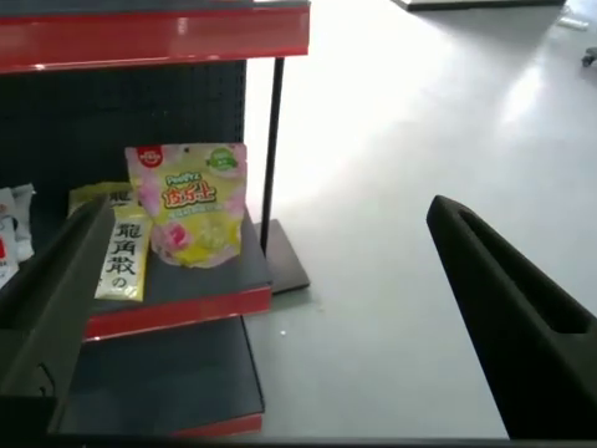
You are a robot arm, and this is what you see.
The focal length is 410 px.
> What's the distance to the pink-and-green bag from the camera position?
Roughly 61.1 cm.
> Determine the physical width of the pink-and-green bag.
Roughly 15.6 cm.
